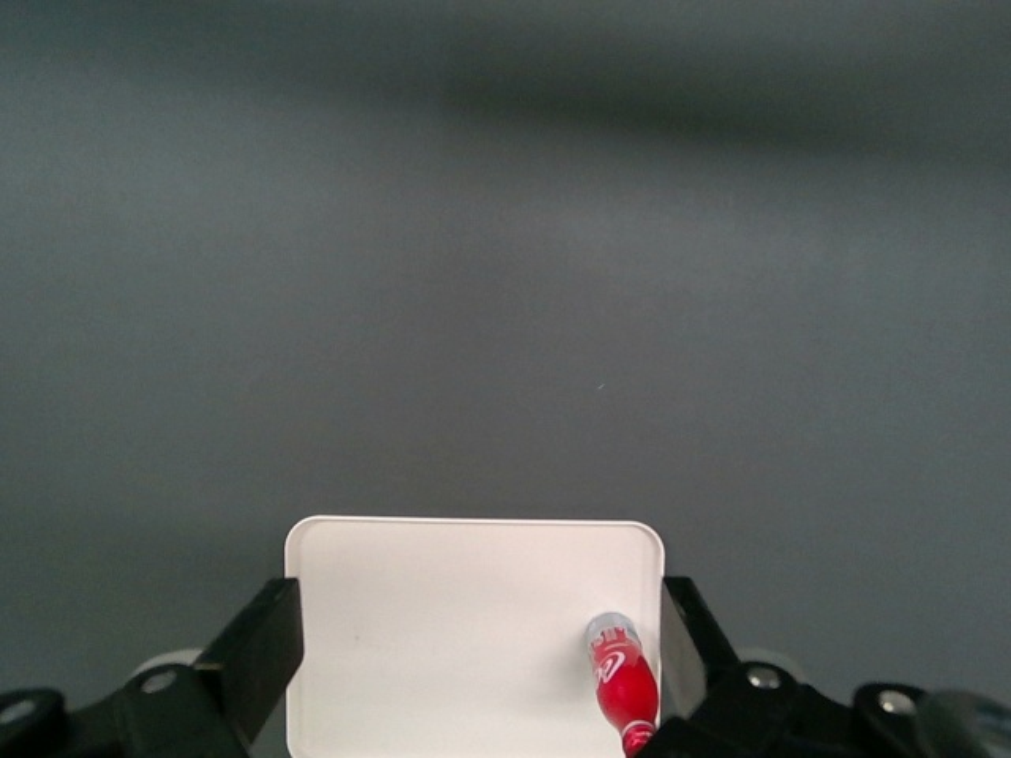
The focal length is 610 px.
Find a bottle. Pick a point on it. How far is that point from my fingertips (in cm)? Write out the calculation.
Where the fingertips would meet: at (474, 589), depth ~ 15.5 cm
Bottle: at (626, 686), depth ~ 48.2 cm
Ahead = object depth - fingertip depth = 48.2 - 15.5 = 32.7 cm
Right of the fingertips ~ 10.0 cm
Down from the fingertips ~ 19.1 cm
Distance = sqrt(ahead**2 + right**2 + down**2) = sqrt(32.7**2 + 10.0**2 + 19.1**2) = 39.2 cm
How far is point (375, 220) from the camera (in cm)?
59.9
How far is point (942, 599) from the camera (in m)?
0.614
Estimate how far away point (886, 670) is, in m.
0.615
